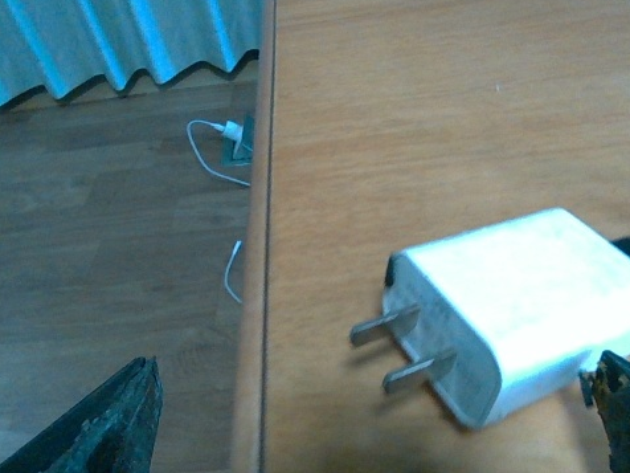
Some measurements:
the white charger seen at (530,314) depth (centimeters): 10
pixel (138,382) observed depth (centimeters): 9
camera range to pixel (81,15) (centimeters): 124
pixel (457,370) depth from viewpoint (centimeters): 10
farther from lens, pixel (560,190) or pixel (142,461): pixel (560,190)
